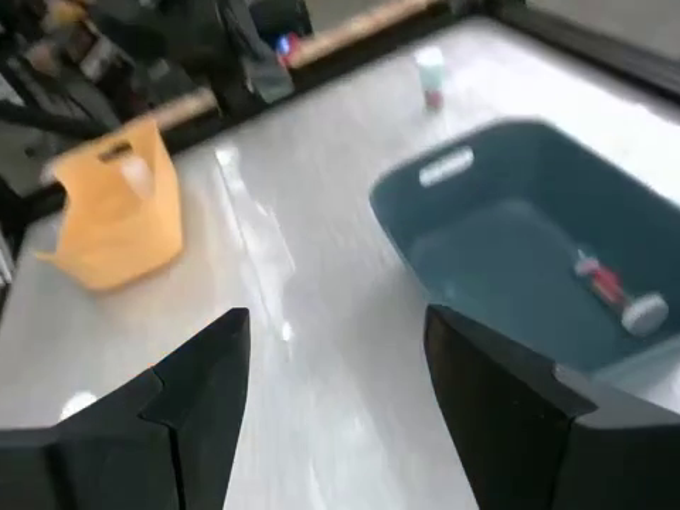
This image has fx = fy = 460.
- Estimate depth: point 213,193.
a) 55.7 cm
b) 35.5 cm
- a)
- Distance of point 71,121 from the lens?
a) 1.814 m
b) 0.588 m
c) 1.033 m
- b)
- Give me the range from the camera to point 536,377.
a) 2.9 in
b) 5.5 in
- a)
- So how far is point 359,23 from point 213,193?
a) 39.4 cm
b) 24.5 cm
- a)
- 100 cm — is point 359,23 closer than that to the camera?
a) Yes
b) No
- a)
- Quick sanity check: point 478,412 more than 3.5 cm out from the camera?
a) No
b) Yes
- b)
